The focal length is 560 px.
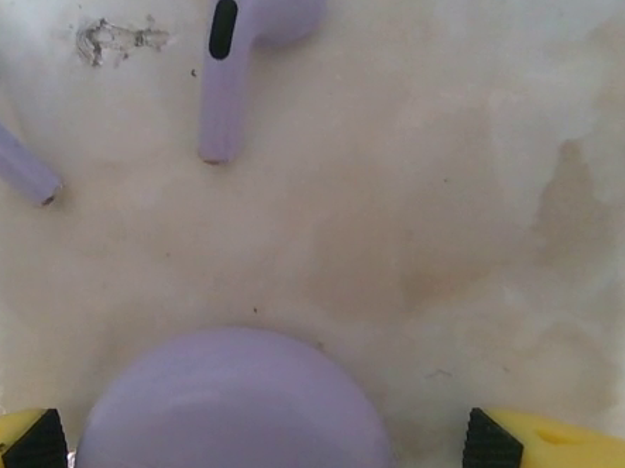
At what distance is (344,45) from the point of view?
8.4 centimetres

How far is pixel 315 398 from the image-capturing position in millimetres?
81

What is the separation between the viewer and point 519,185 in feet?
0.29

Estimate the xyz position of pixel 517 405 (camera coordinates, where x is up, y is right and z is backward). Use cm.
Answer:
(-2.9, 3.4, -9.6)

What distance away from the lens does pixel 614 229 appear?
91 mm

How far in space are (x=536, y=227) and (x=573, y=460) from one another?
34 mm

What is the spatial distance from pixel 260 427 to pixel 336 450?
0.037 ft

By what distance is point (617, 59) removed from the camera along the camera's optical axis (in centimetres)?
8.6

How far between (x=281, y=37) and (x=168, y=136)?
23 millimetres

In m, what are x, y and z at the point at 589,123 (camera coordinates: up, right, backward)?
(0.017, 0.042, -0.088)

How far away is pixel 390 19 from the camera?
0.08 meters

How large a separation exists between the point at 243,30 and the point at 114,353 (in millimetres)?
57

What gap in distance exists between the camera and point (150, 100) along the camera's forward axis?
0.278 feet

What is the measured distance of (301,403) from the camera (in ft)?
0.26

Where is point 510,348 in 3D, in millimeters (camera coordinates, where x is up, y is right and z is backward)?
(-19, 32, -94)

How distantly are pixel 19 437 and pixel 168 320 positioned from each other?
0.092 feet

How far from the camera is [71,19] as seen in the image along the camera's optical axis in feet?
0.27
